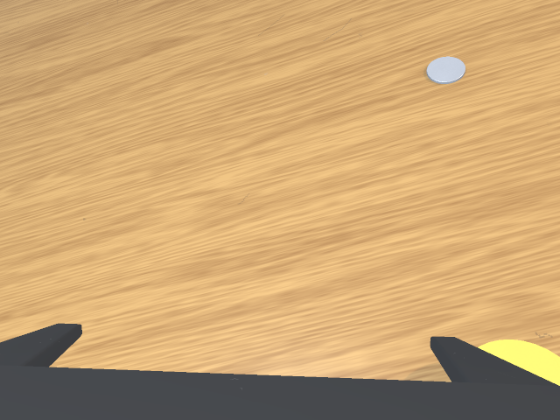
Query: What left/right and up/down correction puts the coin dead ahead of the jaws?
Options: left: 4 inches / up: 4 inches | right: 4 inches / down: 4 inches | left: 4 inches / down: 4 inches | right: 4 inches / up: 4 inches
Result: right: 4 inches / up: 4 inches
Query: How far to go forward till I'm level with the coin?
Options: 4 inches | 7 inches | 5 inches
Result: 7 inches
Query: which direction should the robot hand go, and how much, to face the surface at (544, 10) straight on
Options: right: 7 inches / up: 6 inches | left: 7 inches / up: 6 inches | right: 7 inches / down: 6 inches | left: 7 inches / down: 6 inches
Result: right: 7 inches / up: 6 inches
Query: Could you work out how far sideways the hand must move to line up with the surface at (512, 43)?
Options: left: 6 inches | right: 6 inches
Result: right: 6 inches
